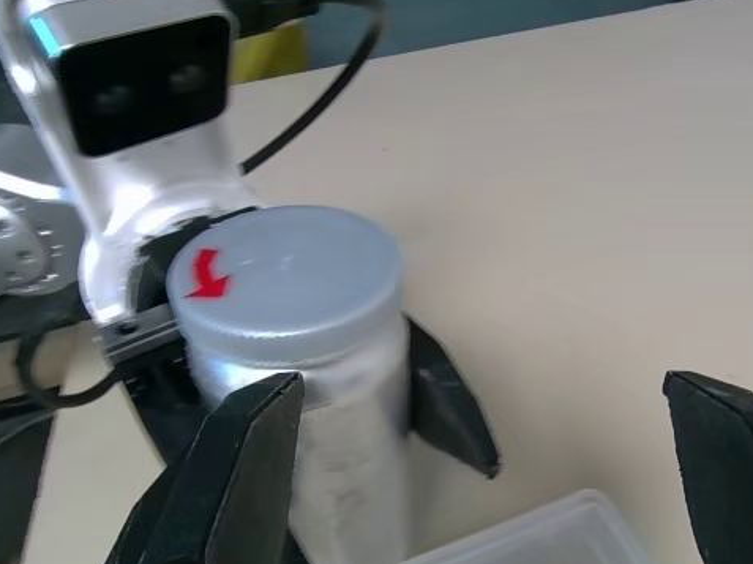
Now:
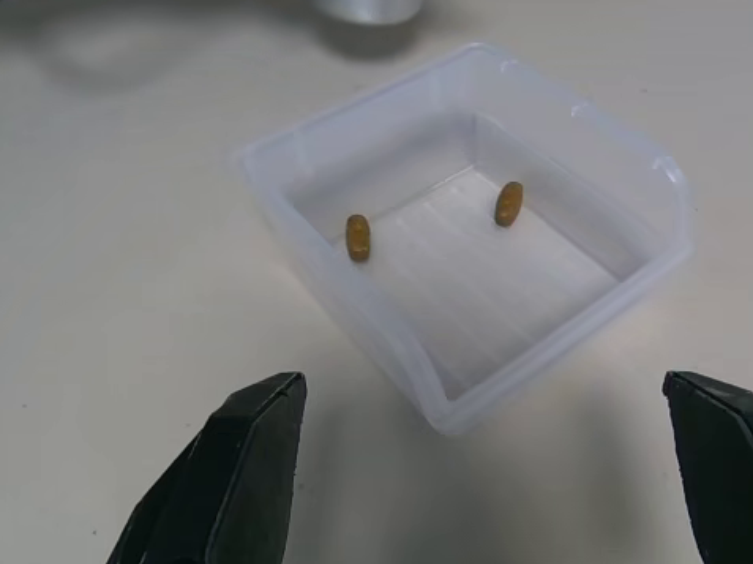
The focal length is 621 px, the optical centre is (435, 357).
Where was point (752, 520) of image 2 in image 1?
on the gripper
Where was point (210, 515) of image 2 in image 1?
on the gripper
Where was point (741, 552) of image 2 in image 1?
on the gripper
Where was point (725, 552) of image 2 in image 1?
on the gripper
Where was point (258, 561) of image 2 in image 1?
on the gripper
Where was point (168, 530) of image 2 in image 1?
on the gripper
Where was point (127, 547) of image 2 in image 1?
on the gripper
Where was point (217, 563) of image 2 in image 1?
on the gripper
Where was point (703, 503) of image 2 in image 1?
on the gripper
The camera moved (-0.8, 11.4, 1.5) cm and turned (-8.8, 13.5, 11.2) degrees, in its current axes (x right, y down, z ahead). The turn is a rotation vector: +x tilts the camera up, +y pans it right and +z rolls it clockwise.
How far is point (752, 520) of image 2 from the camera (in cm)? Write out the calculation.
Match in image 1: it moves with the camera, so can't triangulate
Depth ≈ 8.8 cm
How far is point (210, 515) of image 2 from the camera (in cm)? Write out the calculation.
Match in image 1: it moves with the camera, so can't triangulate
Depth ≈ 7.3 cm
